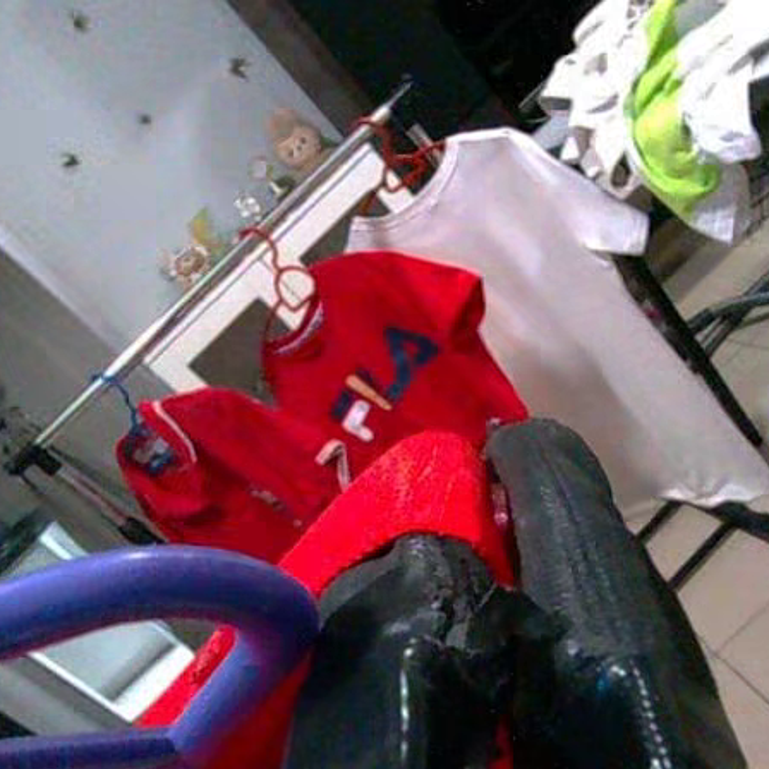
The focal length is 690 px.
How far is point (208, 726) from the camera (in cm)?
6.6
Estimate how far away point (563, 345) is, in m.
1.070
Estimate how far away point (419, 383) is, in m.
0.994
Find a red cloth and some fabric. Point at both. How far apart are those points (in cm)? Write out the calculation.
Red cloth: pixel (428, 484), depth ≈ 7.3 cm
Fabric: pixel (505, 213), depth ≈ 96.6 cm
Offset across the image ≈ 30.2 cm
Depth offset = 96.6 - 7.3 = 89.3 cm
Distance = √(offset across the image² + depth offset²) = √(30.2² + 89.3²) = 94.3 cm
